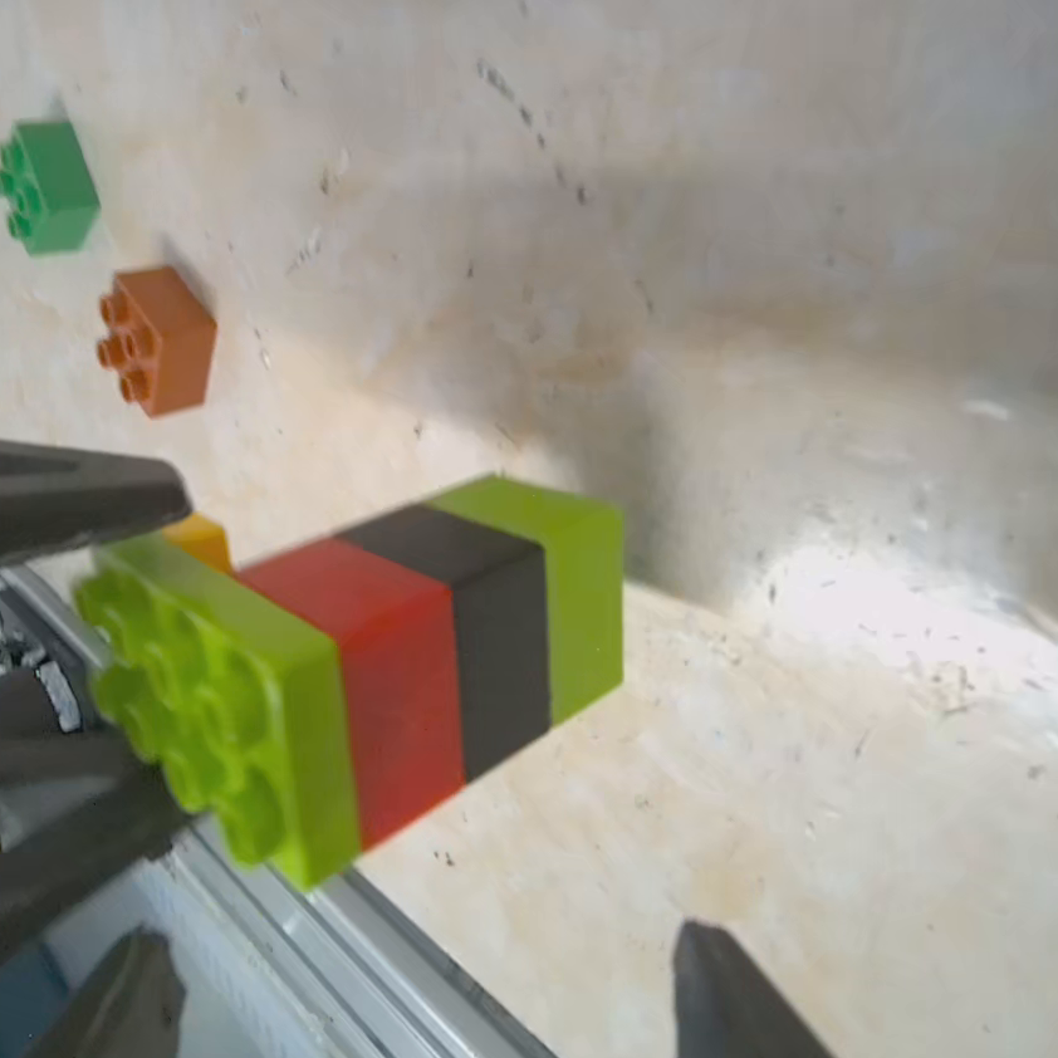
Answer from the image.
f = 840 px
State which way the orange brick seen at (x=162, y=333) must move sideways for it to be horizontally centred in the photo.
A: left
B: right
B
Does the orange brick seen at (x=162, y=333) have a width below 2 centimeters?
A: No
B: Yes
A
